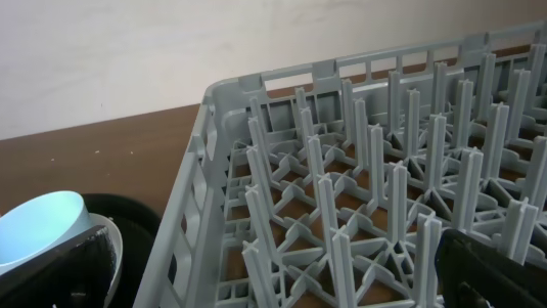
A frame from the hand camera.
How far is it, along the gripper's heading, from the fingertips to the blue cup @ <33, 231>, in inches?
Approx. 5.7 inches.
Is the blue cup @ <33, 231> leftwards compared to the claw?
Yes.
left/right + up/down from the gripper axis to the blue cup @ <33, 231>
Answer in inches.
Left 8.0 inches, down 5.1 inches.
